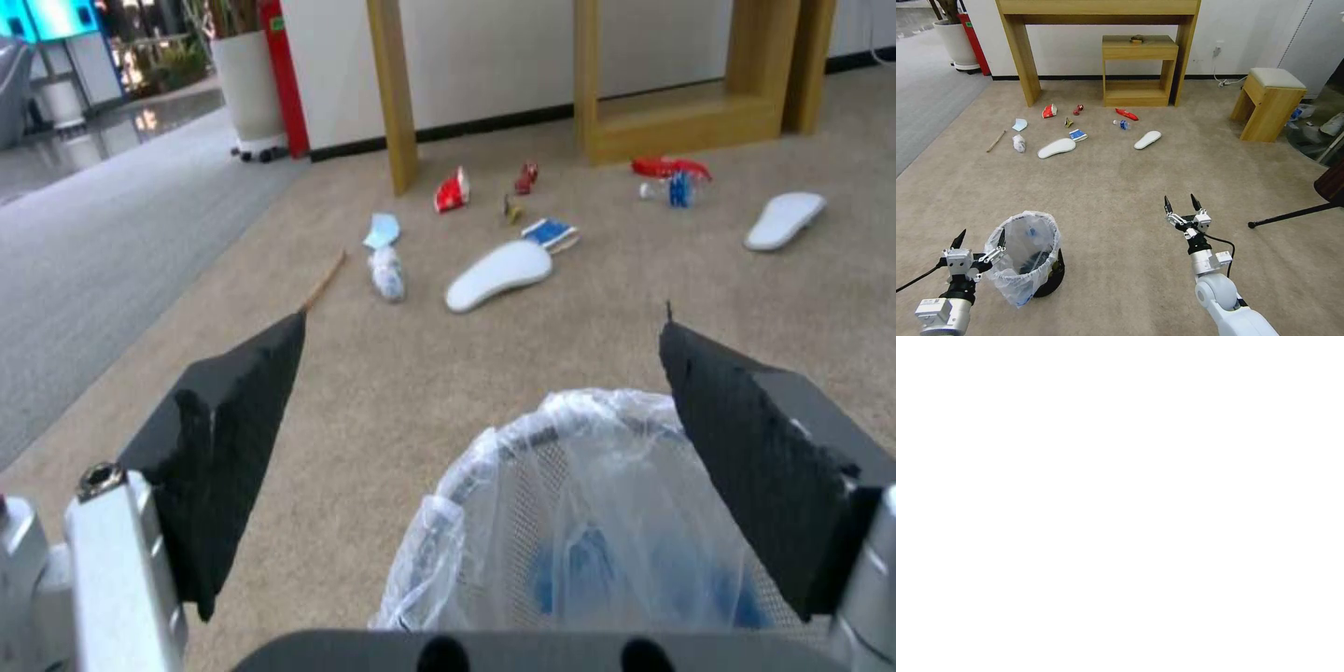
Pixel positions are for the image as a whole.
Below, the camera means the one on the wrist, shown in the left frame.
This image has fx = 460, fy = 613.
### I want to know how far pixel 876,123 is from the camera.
about 4 ft

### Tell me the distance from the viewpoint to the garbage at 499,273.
about 3 ft

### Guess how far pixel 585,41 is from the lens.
about 5 ft

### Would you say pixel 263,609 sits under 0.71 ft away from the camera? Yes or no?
no

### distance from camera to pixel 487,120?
about 7 ft

